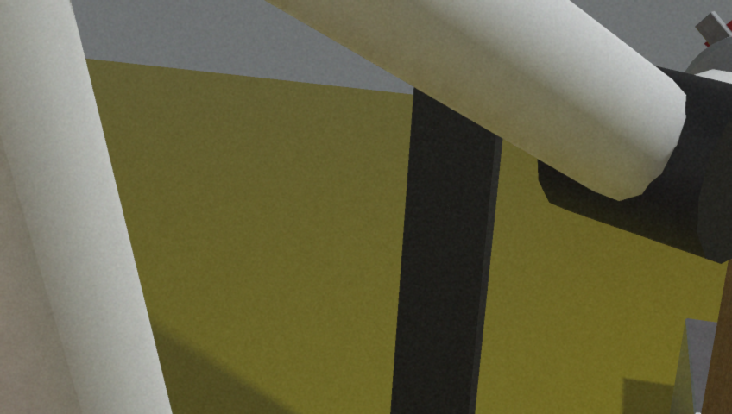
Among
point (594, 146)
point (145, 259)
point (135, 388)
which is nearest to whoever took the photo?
point (135, 388)

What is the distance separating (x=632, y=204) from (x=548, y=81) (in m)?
0.098

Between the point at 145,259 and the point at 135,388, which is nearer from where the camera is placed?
the point at 135,388

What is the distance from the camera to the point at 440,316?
1.787 m

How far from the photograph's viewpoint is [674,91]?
46.2cm

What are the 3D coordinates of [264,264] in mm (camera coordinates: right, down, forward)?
(-271, 153, 3080)

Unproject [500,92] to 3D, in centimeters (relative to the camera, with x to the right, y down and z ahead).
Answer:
(4.6, -4.0, 39.8)

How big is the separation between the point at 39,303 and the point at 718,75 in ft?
1.147

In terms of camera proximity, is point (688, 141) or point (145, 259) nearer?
point (688, 141)

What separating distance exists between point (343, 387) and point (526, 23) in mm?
2141

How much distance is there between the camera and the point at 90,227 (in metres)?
0.315

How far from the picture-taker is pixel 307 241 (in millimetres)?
3253

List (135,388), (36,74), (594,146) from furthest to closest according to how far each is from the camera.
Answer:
(594,146), (135,388), (36,74)

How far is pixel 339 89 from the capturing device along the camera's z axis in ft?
15.995

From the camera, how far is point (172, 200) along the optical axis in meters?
3.499

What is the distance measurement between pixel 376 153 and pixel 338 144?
157mm

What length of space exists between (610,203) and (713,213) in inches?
1.69

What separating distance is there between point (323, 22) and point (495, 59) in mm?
63

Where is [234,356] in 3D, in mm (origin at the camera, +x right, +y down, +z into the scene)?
(-295, 336, 2582)

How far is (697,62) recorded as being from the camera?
1.976 ft

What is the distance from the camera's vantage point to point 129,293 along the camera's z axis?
33.6 cm

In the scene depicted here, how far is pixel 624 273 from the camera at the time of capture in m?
3.157
